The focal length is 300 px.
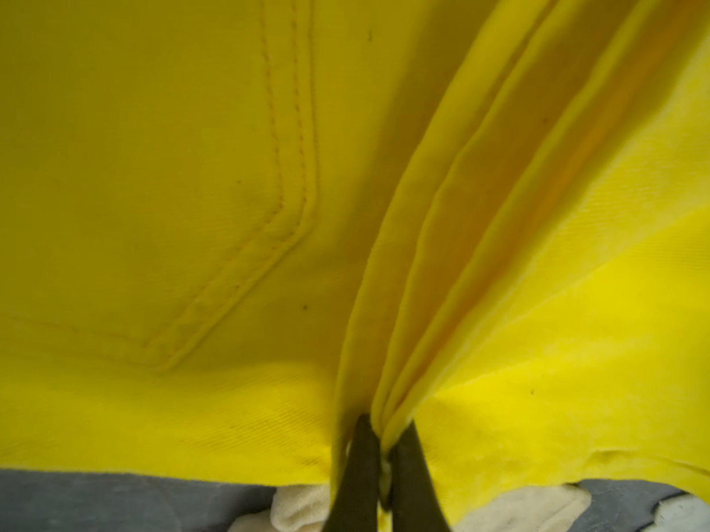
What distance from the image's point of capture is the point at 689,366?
0.458ft

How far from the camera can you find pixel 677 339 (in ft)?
0.425

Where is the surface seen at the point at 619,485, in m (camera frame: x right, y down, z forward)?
(0.213, 0.165, 0.227)

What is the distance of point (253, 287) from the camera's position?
0.090 meters

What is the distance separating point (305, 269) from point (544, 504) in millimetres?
219

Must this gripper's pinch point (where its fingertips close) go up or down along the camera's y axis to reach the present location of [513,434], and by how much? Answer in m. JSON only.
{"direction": "down", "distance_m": 0.026}

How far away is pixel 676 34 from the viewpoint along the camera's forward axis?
0.217ft

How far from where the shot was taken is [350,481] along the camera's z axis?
0.223 feet

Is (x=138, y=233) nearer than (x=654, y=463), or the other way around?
(x=138, y=233)

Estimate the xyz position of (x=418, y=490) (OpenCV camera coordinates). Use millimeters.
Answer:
(14, 46, 64)

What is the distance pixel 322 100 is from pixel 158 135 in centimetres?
3.9

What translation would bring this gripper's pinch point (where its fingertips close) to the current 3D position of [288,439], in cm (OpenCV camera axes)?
(-3.0, 0.9, 1.3)

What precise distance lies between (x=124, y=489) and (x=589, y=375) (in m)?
0.202

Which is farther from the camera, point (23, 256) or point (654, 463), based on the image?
point (654, 463)

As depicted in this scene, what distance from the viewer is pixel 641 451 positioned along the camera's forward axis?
0.167 metres

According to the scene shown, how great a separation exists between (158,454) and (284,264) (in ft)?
0.246

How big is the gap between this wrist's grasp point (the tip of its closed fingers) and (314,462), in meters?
0.038

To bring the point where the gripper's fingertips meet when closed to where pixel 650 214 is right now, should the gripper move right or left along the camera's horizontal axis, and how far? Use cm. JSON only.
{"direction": "right", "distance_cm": 8.4}

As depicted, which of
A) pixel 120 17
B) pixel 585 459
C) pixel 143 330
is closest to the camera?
pixel 120 17

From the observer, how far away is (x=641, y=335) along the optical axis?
0.123 m

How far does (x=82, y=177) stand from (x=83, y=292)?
28 mm

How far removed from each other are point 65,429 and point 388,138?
0.125 metres

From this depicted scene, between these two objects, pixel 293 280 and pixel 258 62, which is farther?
pixel 293 280

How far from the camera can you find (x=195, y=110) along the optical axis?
0.073 meters

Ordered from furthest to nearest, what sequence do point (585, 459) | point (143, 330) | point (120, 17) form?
point (585, 459), point (143, 330), point (120, 17)

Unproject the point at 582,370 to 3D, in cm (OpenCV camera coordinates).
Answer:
(10.1, 4.3, 12.6)

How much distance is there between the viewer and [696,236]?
102 mm
